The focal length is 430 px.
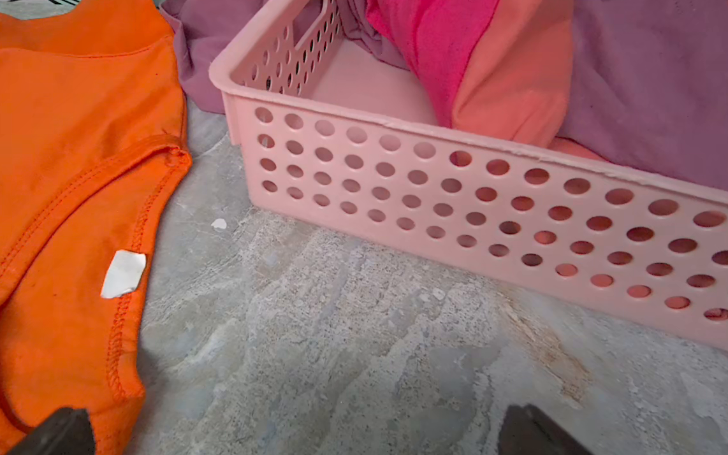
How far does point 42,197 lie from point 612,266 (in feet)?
0.941

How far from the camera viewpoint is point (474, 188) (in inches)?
7.40

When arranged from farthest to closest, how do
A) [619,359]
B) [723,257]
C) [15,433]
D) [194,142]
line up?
[194,142] > [619,359] > [723,257] > [15,433]

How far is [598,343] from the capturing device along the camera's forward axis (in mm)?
220

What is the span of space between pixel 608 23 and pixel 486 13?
0.071 m

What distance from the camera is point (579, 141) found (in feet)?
0.771

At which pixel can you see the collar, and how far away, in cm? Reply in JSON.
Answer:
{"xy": [62, 232], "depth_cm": 20.7}

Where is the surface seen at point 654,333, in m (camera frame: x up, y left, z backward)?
(-0.043, -0.127, -0.226)

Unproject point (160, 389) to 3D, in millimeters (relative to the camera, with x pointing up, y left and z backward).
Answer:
(-63, 86, -174)

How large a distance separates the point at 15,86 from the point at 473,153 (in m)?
0.315

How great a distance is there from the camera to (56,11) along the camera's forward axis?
14.35 inches

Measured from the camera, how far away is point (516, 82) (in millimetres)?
223

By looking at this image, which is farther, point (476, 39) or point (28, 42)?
point (28, 42)

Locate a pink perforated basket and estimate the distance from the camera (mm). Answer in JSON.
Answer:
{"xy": [526, 217], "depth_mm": 193}

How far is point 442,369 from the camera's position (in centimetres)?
20.1

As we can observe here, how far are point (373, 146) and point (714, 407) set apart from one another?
0.170 m

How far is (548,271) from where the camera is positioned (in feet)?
0.699

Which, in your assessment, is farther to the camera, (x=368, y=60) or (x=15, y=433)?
(x=368, y=60)

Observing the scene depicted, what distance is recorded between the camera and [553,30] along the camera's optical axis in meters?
0.224
